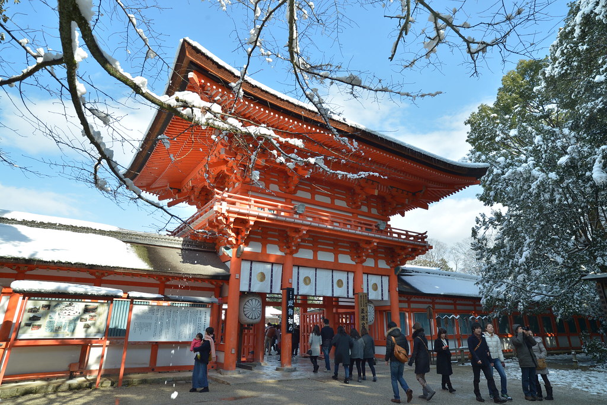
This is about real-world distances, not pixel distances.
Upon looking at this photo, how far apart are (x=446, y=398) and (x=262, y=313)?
19.9ft

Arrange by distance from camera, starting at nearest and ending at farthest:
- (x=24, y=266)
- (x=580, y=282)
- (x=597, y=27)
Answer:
(x=24, y=266) < (x=597, y=27) < (x=580, y=282)

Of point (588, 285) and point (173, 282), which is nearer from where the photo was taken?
point (173, 282)

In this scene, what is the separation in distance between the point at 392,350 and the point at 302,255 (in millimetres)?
5824

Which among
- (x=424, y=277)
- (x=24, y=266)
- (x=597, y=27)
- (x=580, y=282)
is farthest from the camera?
(x=424, y=277)

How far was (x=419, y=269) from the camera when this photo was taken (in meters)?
19.6

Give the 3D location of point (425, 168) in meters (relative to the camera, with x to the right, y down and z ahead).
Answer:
(4.64, -1.28, 13.23)

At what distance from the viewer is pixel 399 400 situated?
21.4 ft

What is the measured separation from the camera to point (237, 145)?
32.9ft

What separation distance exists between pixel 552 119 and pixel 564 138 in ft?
22.6

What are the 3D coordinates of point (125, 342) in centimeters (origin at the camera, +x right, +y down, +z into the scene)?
(-384, 304, 751)

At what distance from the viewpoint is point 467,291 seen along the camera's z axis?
17266 millimetres

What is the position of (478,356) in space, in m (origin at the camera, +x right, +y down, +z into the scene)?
(3.32, 2.91, 6.59)

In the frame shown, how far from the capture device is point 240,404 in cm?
628

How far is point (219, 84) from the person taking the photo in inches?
345

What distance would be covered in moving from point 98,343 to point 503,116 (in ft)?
63.2

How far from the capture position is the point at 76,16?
2.92 m

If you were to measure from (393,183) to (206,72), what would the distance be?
872 centimetres

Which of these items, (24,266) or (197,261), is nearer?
(24,266)

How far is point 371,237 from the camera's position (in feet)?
41.4

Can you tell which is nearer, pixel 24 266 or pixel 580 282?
pixel 24 266

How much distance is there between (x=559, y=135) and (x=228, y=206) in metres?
10.9

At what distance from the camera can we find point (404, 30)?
157 inches
